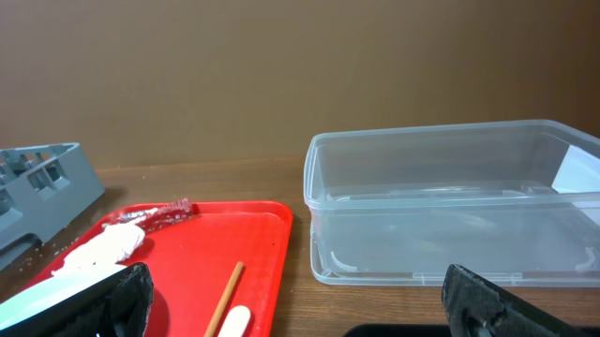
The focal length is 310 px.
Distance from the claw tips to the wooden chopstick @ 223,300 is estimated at 248 mm.
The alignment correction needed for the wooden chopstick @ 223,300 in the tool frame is 76 mm to the left and 181 mm down.
